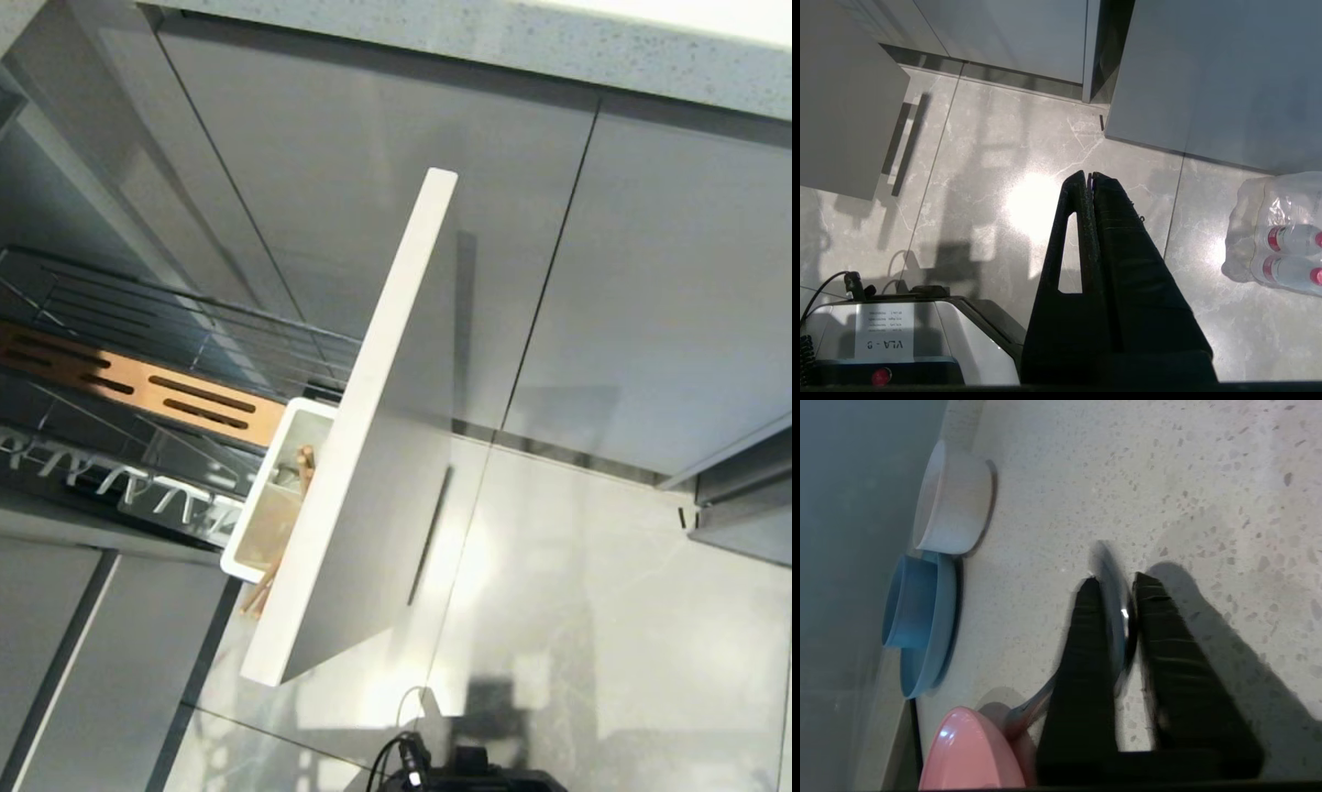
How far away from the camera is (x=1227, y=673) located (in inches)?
4.58

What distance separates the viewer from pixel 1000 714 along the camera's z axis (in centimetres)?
27.0

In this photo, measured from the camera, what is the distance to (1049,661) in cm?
22.1

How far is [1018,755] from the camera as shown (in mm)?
228

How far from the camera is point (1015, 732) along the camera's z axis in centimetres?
24.0
